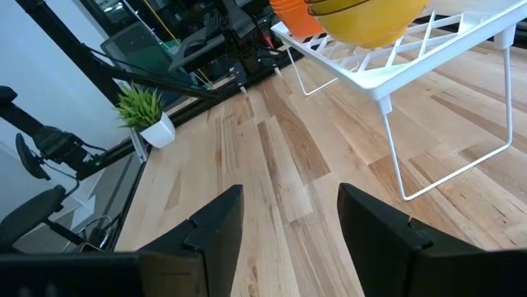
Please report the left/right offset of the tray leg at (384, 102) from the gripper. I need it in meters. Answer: 0.082 metres right, approximately.
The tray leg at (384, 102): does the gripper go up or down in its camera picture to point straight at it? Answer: Up, in the camera frame.
